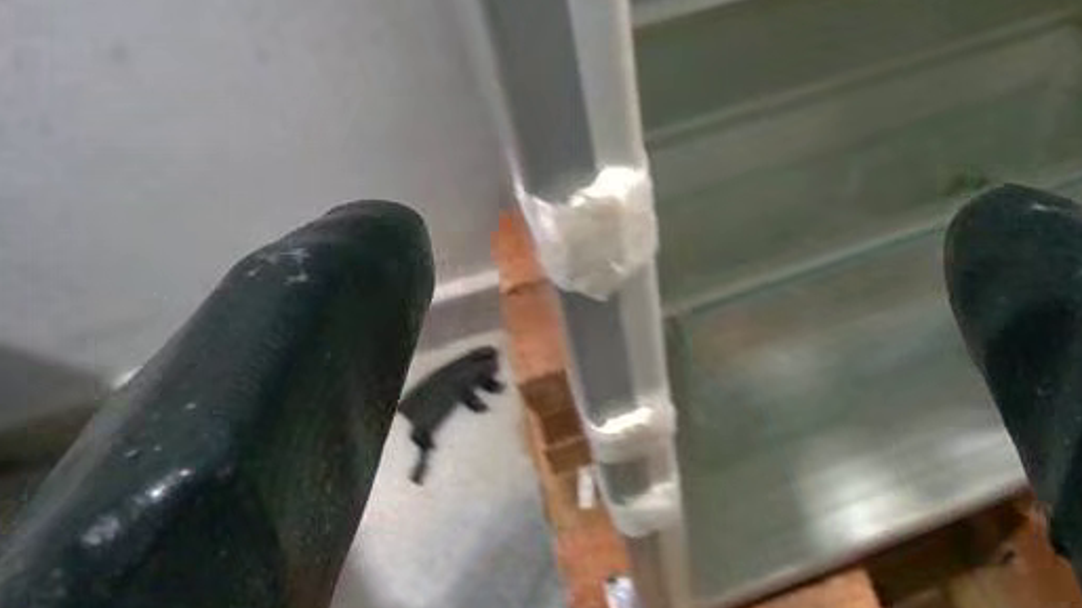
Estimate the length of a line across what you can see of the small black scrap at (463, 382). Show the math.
Real size ≈ 12.6 cm
Edges: (412, 440), (493, 349)
Size in pixels = √((493 − 412)² + (440 − 349)²) = 122 px
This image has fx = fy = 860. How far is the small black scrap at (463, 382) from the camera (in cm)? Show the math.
Distance = focal length × real size / size in pixels = 860 × 12.6 / 122 = 88.8 cm
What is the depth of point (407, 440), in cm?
88.6
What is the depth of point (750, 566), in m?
0.56
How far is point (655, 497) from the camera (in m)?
0.38
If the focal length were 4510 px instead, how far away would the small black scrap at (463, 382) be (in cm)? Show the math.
Distance = focal length × real size / size in pixels = 4510 × 12.6 / 122 = 465.8 cm
